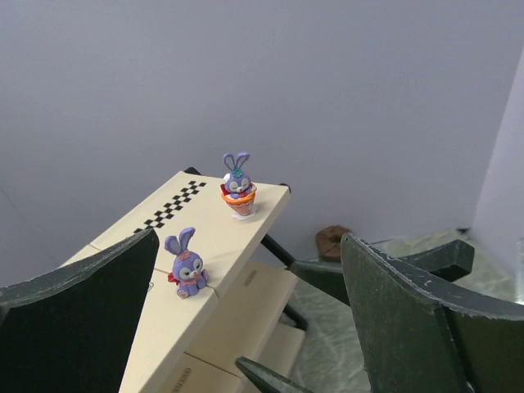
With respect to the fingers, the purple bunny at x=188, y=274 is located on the left.
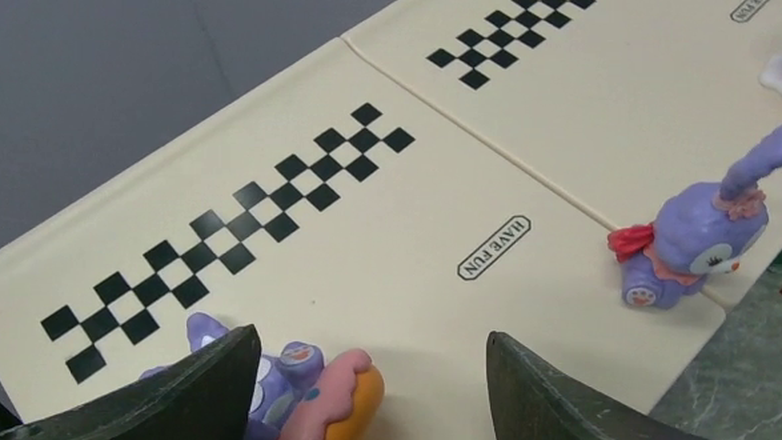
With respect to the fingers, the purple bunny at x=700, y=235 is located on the right.
